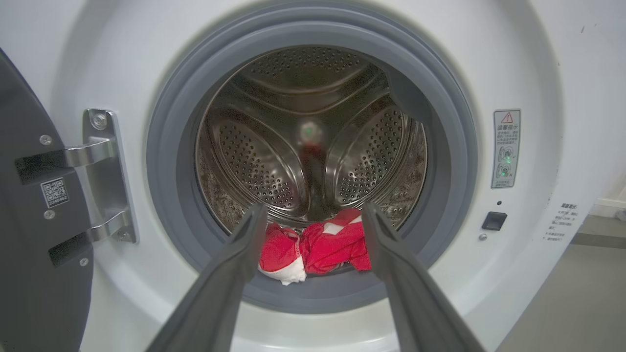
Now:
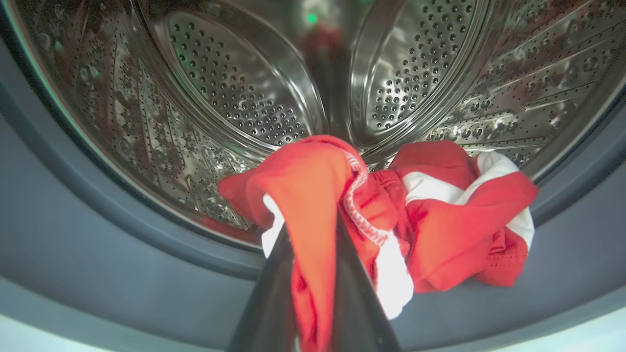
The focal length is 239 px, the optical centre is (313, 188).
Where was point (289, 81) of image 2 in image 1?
[287, 165]
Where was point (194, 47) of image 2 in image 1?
[233, 139]
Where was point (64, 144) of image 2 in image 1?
[194, 184]
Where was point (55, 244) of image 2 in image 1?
[191, 219]
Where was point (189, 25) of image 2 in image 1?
[232, 127]
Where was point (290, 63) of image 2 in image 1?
[289, 156]
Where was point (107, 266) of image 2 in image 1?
[201, 234]
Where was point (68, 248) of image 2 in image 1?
[193, 222]
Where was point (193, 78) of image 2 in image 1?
[227, 156]
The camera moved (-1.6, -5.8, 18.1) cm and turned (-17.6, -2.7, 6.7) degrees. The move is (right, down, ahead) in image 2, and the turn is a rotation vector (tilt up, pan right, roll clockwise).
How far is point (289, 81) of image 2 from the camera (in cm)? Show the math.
Match in image 1: (287, 165)
Lens distortion: small
Without the rotation = (287, 165) rotated by (17.6, 2.7, -6.7) degrees = (290, 89)
Disparity in y = 89 - 81 = 8 px, too small to triangulate
Depth by eye ≈ 37.7 cm
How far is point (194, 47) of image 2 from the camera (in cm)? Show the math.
Match in image 1: (233, 139)
Lens distortion: small
Without the rotation = (233, 139) rotated by (17.6, 2.7, -6.7) degrees = (227, 67)
Disparity in x = 227 - 194 = 33 px
Pixels from centre = 227 - 313 = -86 px
Depth = (focal length × move right - pixels from centre × move ahead) / disparity = (239 × (-1.6) - (-86) × 18.1) / 33 = (-382.4 - (-1556.6)) / 33 = 1174.2 / 33 = 35.6 cm
